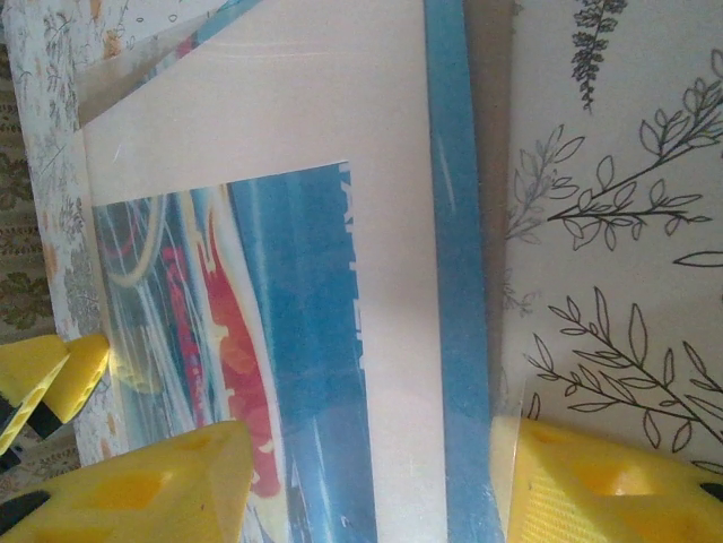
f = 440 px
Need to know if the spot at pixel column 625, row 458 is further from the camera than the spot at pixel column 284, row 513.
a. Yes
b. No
b
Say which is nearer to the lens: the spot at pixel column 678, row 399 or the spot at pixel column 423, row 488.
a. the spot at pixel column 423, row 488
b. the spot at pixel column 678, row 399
b
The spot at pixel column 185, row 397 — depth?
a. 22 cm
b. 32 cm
a
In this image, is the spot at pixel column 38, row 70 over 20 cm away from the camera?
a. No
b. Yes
b
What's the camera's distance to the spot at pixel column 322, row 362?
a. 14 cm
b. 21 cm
a
